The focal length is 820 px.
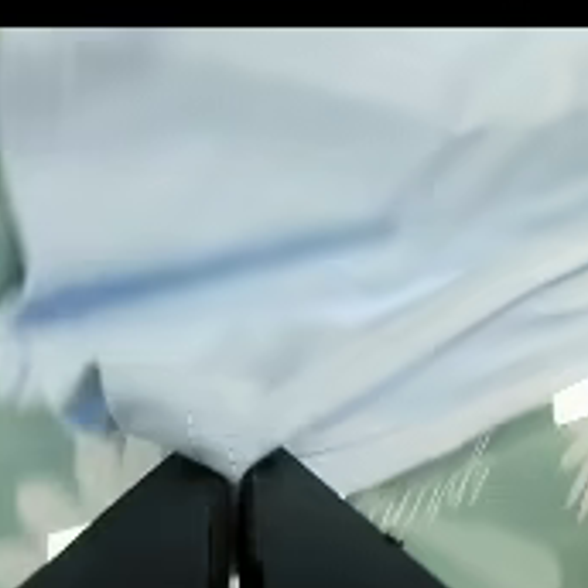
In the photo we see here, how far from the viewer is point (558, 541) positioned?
45.6 centimetres

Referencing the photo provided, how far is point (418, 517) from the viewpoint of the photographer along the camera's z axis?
0.36m

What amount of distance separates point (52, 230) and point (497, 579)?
31.3cm

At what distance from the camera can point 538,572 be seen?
44.9 centimetres

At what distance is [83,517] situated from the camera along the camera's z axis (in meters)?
0.24

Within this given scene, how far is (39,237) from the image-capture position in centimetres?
20.9

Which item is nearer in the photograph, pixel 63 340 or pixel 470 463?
pixel 63 340

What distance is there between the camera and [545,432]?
0.41 metres

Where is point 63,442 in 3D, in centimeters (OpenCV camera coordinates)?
(-6.6, 4.3, 23.0)

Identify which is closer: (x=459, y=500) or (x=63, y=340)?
(x=63, y=340)

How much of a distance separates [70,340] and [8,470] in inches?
1.57

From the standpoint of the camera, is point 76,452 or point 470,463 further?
point 470,463

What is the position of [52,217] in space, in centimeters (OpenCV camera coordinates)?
(-6.2, -2.0, 20.9)

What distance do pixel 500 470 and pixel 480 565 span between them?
0.05 meters

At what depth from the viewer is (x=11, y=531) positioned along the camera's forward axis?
22.7cm

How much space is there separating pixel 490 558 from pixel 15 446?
27.4cm

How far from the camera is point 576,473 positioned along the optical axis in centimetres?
44.9

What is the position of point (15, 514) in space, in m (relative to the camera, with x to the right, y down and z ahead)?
(-0.079, 0.063, 0.226)

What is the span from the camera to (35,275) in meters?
0.21
